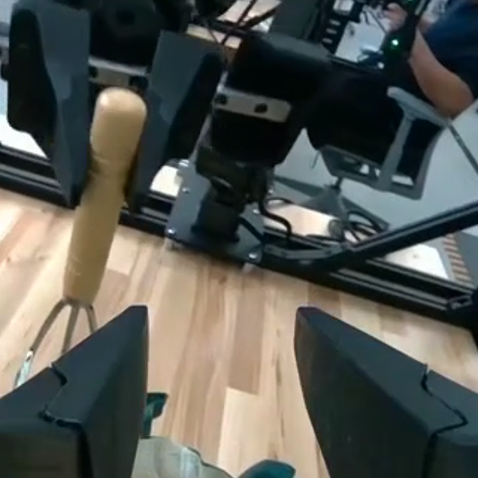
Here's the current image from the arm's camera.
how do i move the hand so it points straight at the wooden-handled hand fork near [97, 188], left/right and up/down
left: 1.5 inches and up: 0.7 inches
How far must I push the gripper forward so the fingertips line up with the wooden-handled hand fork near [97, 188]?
2.8 inches
